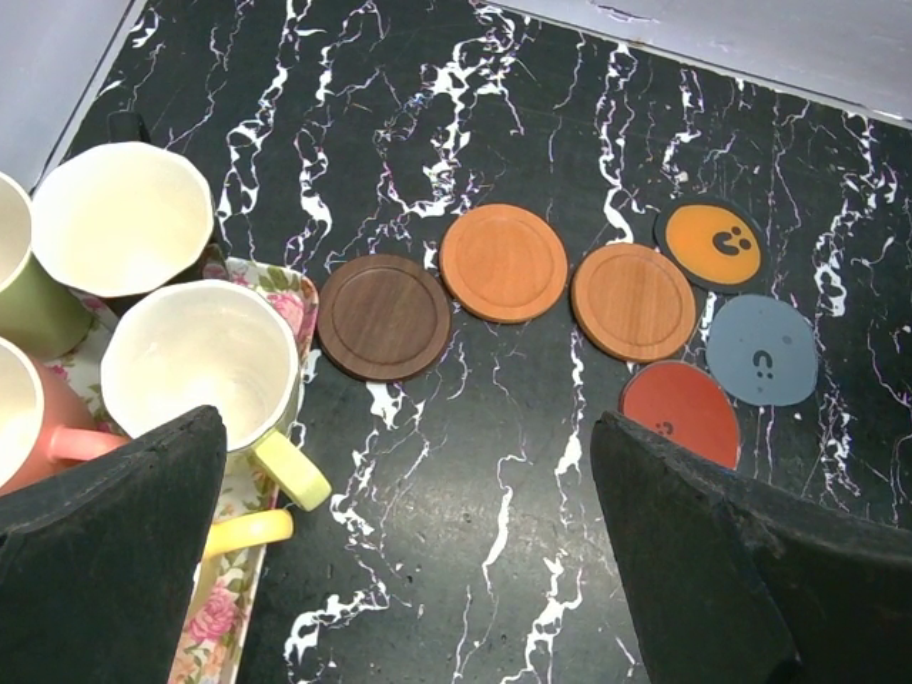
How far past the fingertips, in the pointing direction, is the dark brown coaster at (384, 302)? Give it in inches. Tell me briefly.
Still 8.0 inches.
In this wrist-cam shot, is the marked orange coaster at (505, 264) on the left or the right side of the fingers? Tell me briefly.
I'd say right.
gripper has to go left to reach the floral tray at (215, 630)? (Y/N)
Y
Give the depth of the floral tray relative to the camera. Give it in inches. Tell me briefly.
That's 13.3 inches.
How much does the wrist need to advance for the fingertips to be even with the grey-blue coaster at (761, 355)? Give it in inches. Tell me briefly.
Something like 7.6 inches.
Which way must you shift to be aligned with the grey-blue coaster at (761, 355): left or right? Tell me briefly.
It's right for the grey-blue coaster at (761, 355).
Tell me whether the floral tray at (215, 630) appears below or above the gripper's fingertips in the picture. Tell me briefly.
In the picture, the floral tray at (215, 630) is below the gripper's fingertips.
